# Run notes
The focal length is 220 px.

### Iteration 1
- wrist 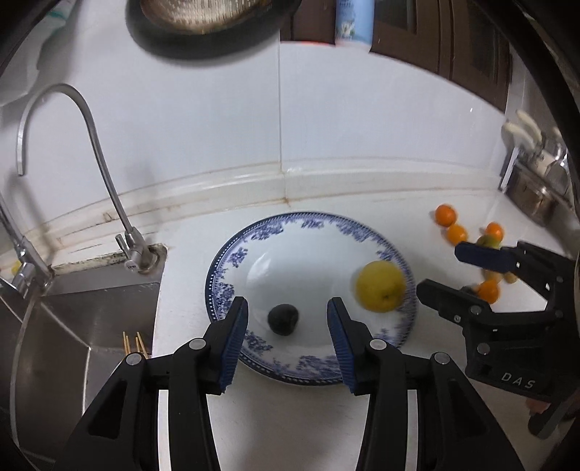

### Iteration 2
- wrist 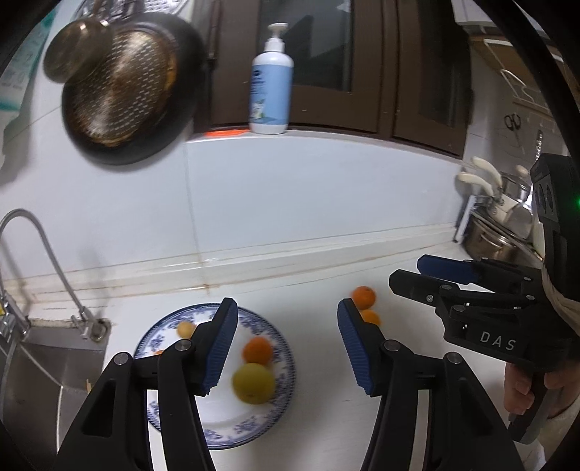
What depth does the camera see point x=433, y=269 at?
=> Approximately 0.159 meters.
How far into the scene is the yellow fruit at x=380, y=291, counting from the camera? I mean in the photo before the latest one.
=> It's roughly 0.177 meters from the lens.
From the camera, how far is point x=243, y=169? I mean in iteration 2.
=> 0.306 meters from the camera.
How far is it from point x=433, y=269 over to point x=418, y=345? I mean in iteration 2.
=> About 0.201 meters apart.
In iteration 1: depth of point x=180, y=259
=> Looks like 0.260 meters.
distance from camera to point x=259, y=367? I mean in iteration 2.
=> Maybe 0.218 meters.
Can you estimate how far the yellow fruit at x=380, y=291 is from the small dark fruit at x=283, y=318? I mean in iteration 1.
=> Roughly 0.086 meters.
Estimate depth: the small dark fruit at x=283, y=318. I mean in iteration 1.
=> I'd estimate 0.178 meters.
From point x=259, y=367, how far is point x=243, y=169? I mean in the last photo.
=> About 0.264 meters, straight-line.
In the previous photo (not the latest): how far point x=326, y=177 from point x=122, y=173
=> Roughly 0.328 meters.
